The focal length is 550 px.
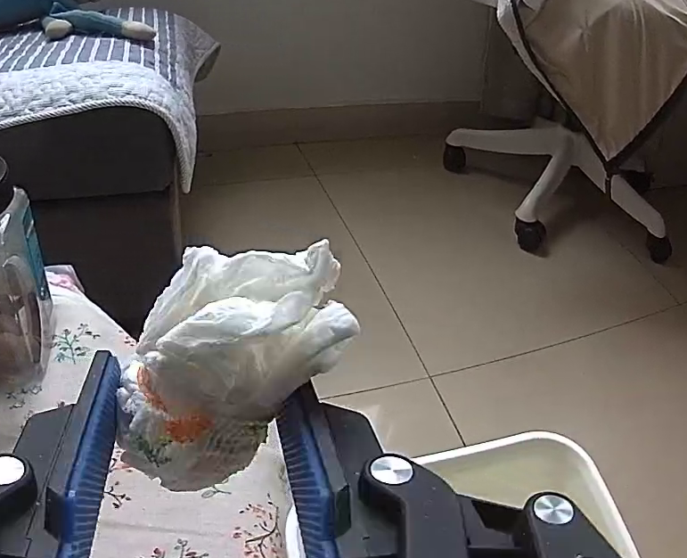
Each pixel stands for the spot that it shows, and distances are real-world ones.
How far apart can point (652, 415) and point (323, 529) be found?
0.832 metres

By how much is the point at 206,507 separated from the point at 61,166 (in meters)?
0.426

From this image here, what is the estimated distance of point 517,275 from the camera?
95.8 cm

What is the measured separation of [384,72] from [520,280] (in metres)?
0.624

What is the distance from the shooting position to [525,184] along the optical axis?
48.30 inches

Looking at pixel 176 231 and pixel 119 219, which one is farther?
pixel 176 231

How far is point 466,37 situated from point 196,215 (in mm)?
817

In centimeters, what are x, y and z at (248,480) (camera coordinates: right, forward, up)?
(-5.5, 33.0, -12.8)

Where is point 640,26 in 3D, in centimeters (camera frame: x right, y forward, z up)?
(47.5, 68.4, 35.3)

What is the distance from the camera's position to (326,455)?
8.7cm

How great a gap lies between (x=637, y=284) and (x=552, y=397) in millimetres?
380

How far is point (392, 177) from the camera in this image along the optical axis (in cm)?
119.6

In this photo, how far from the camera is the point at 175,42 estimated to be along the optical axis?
774mm

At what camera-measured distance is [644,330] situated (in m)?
0.875

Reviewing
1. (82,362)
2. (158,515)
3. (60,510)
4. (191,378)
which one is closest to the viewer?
(60,510)

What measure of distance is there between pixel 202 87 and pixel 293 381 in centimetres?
117.0

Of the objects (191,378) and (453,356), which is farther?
(453,356)

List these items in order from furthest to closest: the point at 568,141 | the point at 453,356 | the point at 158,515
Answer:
the point at 568,141
the point at 453,356
the point at 158,515

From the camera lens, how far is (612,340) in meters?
0.851

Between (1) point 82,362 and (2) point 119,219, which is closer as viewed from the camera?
(1) point 82,362

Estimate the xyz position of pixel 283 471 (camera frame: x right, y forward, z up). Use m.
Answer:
(-0.036, 0.364, -0.133)

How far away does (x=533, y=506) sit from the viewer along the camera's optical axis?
0.076m

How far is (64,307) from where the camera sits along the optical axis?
1.396 ft
